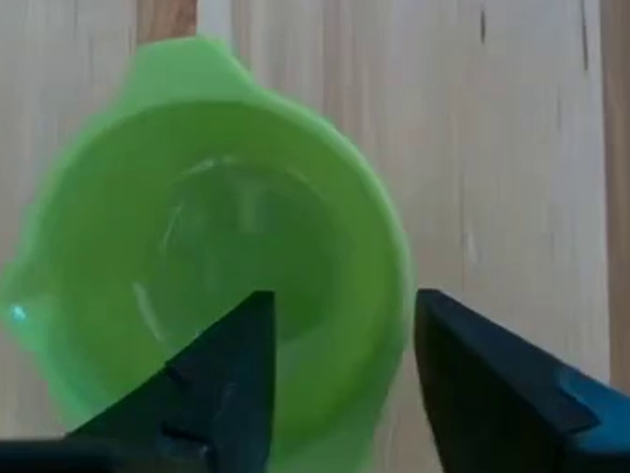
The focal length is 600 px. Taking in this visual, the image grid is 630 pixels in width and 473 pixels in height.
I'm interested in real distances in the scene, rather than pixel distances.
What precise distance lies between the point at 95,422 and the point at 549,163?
0.332 feet

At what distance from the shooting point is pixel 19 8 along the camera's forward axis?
0.472 ft

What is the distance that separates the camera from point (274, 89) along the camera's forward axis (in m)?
0.134

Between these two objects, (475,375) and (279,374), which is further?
(279,374)

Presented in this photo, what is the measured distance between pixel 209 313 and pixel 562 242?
7.4 cm

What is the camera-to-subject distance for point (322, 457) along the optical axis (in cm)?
11.1

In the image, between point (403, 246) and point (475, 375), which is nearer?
point (475, 375)

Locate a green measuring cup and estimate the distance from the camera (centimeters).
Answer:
(211,230), 12.2 centimeters

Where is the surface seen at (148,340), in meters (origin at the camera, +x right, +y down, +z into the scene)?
(-0.034, 0.021, 0.122)

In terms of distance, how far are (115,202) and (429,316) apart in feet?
0.196

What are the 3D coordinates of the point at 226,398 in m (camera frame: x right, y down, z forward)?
(-0.010, 0.018, 0.066)

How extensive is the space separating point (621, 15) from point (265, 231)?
3.41 inches

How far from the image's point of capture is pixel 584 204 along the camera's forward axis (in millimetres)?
123

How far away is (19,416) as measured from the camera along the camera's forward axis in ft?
0.453

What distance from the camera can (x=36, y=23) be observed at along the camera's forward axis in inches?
5.63

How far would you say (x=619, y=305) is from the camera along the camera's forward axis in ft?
0.398

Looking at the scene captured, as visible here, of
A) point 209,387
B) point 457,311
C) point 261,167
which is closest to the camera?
point 209,387

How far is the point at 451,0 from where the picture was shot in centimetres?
12.9
